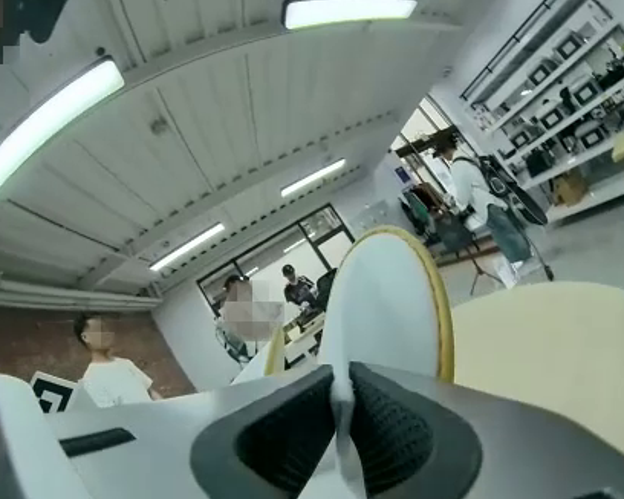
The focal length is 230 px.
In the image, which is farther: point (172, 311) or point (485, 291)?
point (172, 311)

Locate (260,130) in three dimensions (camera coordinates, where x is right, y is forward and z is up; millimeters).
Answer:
(-629, 2565, 1393)

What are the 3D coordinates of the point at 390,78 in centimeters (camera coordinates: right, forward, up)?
(109.0, 280.4, 251.9)

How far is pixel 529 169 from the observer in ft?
6.514

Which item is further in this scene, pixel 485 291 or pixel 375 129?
pixel 375 129

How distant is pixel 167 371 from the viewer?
12.290 ft

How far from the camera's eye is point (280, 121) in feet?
8.563

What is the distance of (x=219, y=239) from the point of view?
4629 millimetres

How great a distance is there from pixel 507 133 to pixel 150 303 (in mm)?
6362

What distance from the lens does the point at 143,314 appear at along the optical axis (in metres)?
4.128

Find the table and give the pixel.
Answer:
[577,368]

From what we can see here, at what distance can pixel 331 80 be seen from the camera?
2.339 meters

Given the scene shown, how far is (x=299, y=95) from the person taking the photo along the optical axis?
2.341 meters

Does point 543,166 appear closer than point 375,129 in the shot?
Yes

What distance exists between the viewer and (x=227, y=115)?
207.5 cm

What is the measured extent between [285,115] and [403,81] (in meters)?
2.087

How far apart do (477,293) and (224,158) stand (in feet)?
11.024

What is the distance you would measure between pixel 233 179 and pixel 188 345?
3.500 metres
